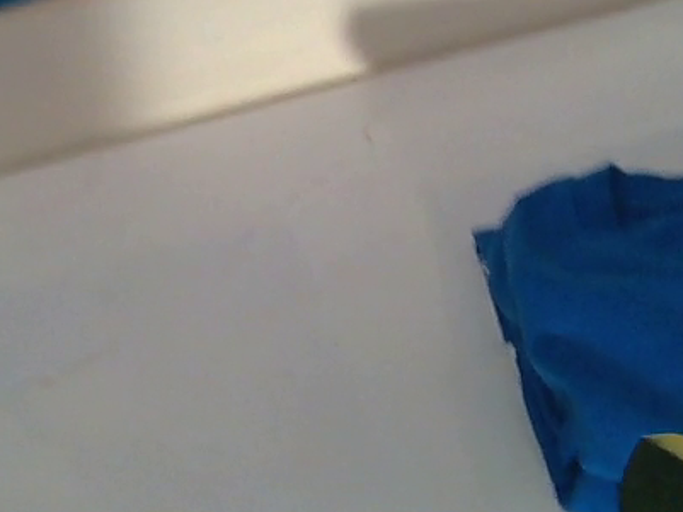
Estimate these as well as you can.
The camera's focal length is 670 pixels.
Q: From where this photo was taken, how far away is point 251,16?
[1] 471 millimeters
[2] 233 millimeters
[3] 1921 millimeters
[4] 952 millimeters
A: [1] 471 millimeters
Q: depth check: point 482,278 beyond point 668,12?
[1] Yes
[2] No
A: [2] No
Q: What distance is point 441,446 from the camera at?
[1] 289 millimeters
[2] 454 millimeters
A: [1] 289 millimeters
